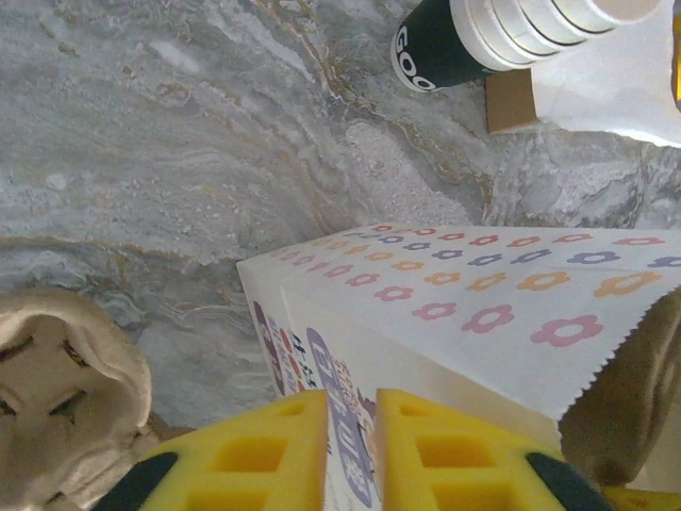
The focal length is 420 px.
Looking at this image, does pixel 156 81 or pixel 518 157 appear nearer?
pixel 156 81

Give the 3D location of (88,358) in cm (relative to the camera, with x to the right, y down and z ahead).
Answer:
(-13.9, 5.5, 22.4)

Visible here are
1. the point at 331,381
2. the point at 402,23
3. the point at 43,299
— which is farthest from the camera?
the point at 402,23

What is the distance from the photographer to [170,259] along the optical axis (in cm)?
29.5

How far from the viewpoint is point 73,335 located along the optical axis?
0.226m

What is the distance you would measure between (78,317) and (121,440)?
0.078 metres

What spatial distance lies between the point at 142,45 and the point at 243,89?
70 mm

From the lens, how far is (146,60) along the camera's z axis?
0.914ft

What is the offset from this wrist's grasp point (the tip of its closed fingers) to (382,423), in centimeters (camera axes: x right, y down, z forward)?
(0.6, -0.4, -1.5)

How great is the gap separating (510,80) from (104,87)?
1.067 feet

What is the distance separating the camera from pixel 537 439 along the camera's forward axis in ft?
0.236

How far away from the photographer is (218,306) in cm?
31.1

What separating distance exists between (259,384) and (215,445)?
10.88 inches

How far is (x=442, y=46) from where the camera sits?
11.48 inches

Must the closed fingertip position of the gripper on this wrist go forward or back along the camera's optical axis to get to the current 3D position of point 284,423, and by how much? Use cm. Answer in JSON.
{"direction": "back", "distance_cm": 2.0}

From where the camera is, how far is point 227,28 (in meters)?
0.299

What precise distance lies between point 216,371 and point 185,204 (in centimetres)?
12.5

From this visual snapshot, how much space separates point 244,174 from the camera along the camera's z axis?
31.2 cm

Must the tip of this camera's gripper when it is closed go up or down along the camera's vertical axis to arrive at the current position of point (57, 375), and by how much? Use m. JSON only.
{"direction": "down", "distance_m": 0.037}

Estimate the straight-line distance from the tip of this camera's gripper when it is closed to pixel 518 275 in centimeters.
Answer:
6.7

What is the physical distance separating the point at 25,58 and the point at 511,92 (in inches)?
14.41

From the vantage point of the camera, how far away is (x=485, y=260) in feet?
0.488

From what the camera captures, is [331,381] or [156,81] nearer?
[331,381]

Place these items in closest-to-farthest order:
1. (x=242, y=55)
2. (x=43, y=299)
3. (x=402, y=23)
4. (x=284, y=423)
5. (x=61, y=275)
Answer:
(x=284, y=423), (x=43, y=299), (x=61, y=275), (x=242, y=55), (x=402, y=23)

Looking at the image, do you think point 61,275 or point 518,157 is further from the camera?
point 518,157

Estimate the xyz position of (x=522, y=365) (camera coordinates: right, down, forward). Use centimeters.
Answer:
(3.5, 2.2, 8.3)

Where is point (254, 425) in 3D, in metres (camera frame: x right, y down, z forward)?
(-0.016, 0.029, 0.072)
